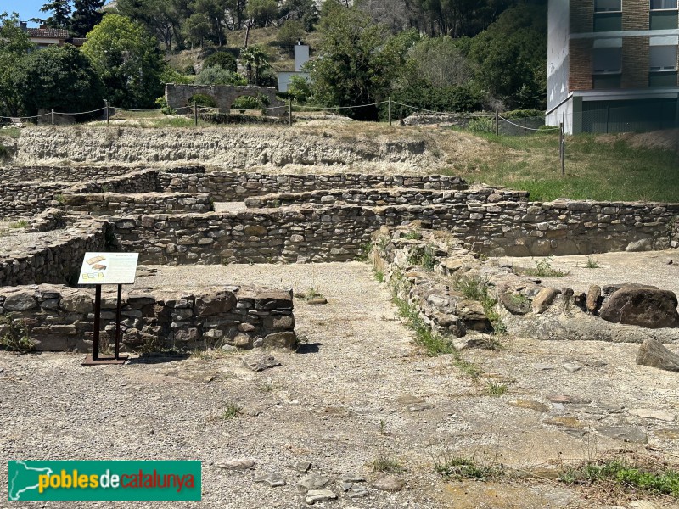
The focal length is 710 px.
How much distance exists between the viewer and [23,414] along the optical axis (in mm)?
5043

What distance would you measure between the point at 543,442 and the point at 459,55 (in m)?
38.4

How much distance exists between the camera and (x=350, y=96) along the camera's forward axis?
39406mm

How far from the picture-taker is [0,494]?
3828 mm

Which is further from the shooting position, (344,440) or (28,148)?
(28,148)

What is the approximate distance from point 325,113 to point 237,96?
10380 mm

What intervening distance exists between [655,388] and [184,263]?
30.6 feet

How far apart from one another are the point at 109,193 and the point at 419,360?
10.5 metres

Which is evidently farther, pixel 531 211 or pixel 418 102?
pixel 418 102

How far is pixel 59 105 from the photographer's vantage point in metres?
40.4

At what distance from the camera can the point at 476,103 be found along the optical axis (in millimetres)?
38938

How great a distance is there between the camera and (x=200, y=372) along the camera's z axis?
6.19 metres

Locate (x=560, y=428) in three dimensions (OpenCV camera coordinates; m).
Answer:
(1.47, 1.16, 4.71)

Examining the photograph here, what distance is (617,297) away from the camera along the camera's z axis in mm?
7277

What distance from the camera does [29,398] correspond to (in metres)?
5.42

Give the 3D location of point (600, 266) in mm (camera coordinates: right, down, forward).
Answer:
(4761, 224, 12914)

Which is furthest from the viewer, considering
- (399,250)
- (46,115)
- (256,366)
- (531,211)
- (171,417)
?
(46,115)

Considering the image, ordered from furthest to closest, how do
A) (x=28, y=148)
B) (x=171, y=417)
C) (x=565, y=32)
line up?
1. (x=28, y=148)
2. (x=171, y=417)
3. (x=565, y=32)

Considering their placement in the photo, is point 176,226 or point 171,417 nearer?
point 171,417

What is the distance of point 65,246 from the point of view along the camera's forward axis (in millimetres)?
10828

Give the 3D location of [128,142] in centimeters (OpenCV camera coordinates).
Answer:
(-850, -453, 2855)

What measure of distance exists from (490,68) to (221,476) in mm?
15690

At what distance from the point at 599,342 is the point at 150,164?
76.3 feet
